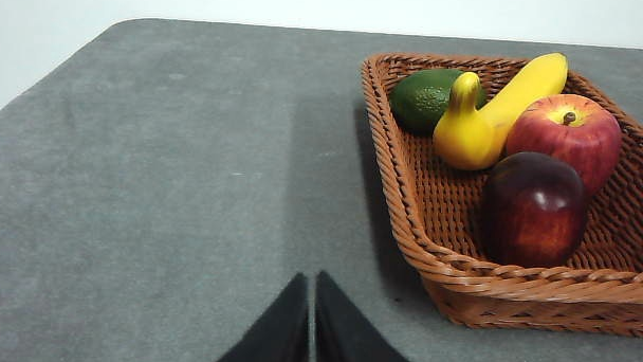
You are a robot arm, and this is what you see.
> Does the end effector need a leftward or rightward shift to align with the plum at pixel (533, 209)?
right
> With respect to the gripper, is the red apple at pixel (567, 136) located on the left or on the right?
right
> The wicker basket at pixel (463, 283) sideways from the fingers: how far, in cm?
right 6.5 centimeters
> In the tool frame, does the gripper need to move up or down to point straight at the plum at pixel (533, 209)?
down
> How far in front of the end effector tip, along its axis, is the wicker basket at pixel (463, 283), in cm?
about 7.5 centimeters
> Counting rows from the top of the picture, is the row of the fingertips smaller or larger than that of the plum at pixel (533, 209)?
larger
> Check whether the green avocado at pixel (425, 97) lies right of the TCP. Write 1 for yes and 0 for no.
1
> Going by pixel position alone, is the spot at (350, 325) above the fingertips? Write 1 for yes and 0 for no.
0
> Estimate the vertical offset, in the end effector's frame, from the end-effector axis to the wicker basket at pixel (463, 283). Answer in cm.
down 4.9 centimeters
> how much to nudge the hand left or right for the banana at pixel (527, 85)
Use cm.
right 17.0 centimeters
